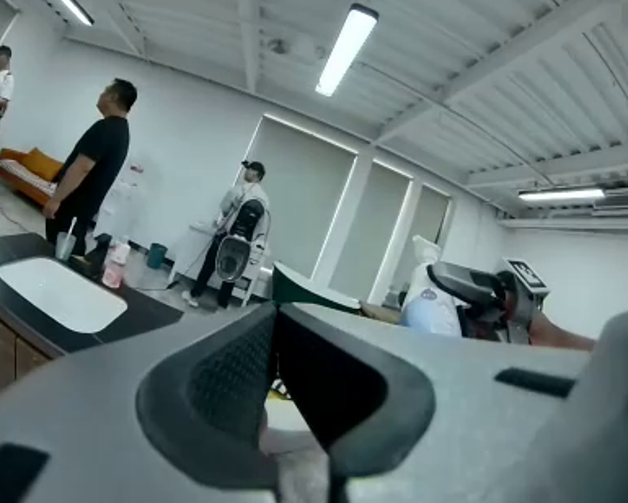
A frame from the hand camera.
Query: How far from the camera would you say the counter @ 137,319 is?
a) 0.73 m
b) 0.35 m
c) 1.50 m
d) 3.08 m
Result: a
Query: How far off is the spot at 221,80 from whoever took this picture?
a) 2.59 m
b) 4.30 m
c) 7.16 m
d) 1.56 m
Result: a
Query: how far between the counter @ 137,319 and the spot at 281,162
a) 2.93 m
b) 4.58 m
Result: a
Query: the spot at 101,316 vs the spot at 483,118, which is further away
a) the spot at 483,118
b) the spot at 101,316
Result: a
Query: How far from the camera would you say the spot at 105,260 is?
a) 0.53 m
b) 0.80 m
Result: b
